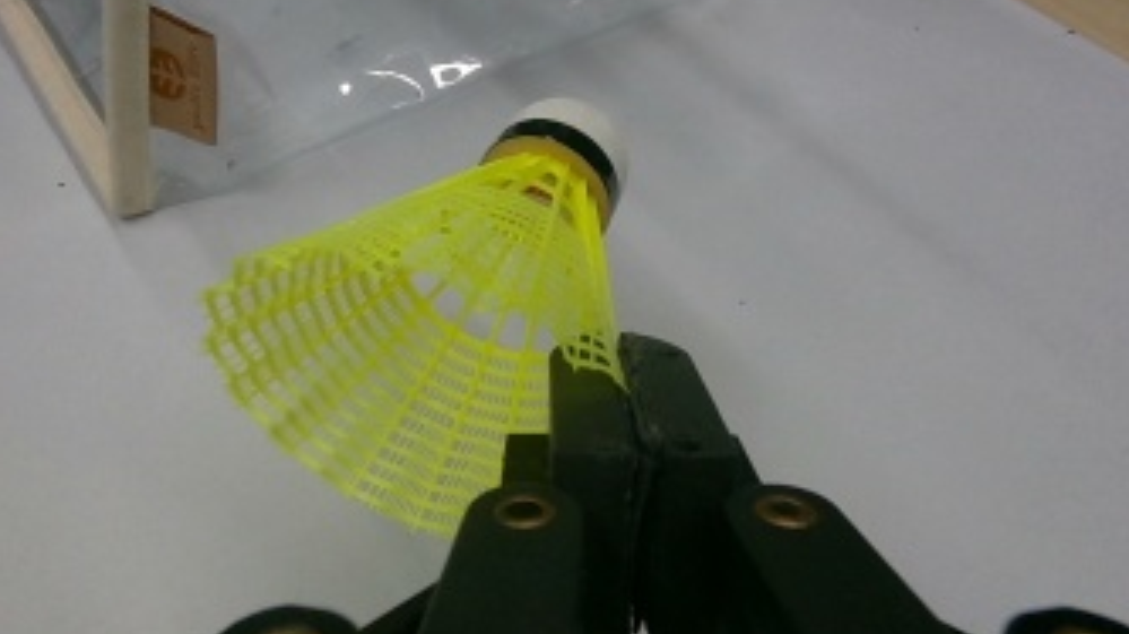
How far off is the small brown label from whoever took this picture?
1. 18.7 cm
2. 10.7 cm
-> 1. 18.7 cm
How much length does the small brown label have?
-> 3.0 cm
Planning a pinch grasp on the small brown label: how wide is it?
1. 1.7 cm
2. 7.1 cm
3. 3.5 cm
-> 1. 1.7 cm
